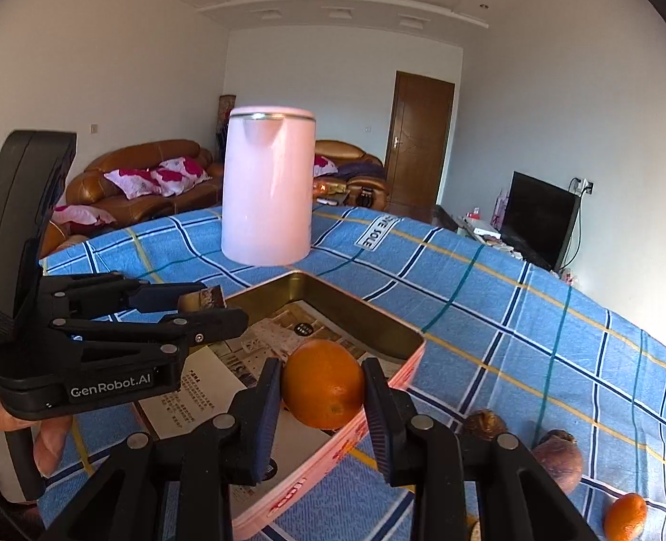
Check whether point column 439, row 415 lies at a greater depth than the orange near column 323, row 383.
=> yes
What's the depth to point column 526, row 121?
=> 70 inches
What's the distance from my viewpoint to point column 282, row 99?
=> 146 inches
What's the straight distance from point column 439, row 415 over to the orange near column 323, row 383?
=> 6 inches
